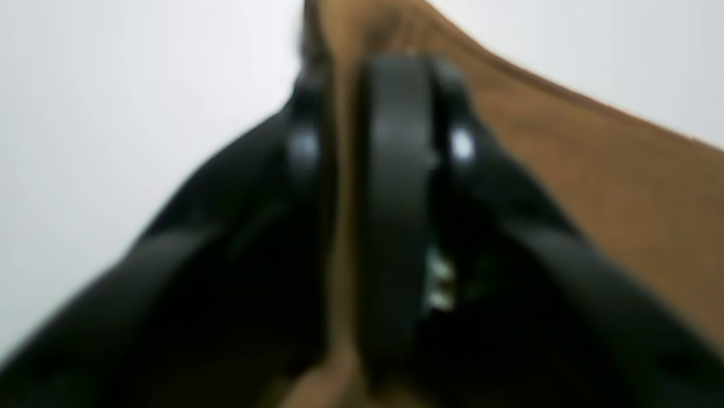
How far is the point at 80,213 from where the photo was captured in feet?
0.366

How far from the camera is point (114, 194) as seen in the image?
0.112 metres

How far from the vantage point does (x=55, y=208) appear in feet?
0.365

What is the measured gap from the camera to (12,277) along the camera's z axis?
0.110 meters

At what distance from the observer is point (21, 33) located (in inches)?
4.48
